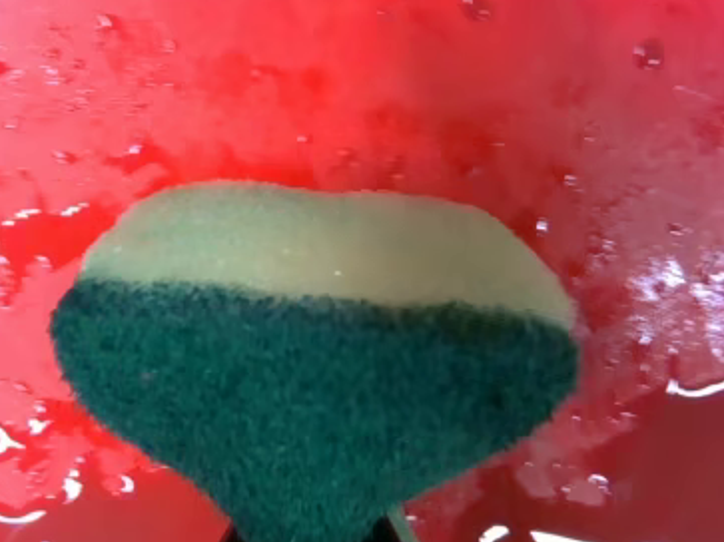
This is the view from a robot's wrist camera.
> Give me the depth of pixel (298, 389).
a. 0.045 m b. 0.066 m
b.
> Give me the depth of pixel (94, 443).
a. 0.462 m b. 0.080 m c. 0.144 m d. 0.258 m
c.
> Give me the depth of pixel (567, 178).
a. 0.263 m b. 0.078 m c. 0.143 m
c.
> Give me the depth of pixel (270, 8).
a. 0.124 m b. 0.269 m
a.
